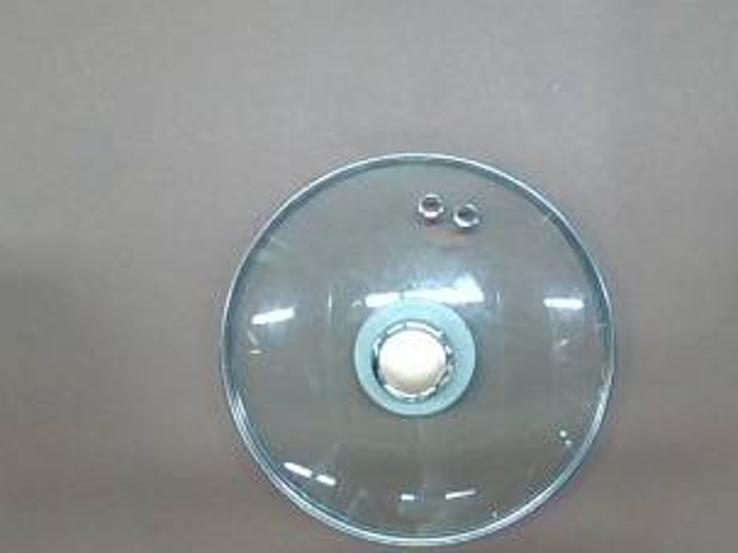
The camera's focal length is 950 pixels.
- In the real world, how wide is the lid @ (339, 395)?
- 0.237 m
